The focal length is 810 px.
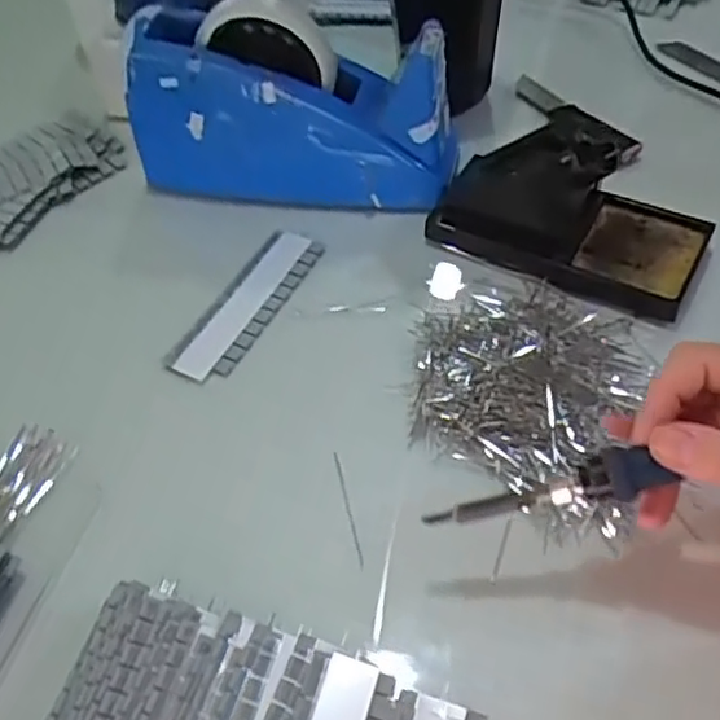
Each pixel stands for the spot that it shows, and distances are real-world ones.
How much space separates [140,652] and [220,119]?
0.323 m

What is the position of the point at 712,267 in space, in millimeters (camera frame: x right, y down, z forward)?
(217, -57, 499)

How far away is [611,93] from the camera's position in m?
0.578

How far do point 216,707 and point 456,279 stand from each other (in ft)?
0.898

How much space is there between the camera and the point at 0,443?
45.2 cm

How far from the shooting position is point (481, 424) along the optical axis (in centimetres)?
42.4

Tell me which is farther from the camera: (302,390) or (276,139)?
(276,139)

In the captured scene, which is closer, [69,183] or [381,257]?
[381,257]

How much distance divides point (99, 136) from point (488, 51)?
288 mm

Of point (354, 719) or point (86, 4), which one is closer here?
point (354, 719)

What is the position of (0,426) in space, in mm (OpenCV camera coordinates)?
(-203, 38, 455)

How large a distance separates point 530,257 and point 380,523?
18.9 cm

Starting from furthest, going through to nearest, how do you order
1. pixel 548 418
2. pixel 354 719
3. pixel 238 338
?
pixel 238 338 > pixel 548 418 > pixel 354 719

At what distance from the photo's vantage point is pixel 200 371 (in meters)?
0.467

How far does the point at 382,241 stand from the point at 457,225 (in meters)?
0.050

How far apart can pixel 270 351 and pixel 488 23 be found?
267mm

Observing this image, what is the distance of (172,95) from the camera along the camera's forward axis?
508 millimetres

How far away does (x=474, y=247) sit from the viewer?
0.505 m

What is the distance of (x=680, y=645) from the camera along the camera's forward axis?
35.5 cm

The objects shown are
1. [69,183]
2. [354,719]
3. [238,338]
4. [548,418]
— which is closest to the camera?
[354,719]

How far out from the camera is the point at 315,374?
0.460 m

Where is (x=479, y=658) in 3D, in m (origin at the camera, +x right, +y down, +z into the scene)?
(0.053, 0.132, 0.357)

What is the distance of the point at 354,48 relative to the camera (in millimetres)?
691
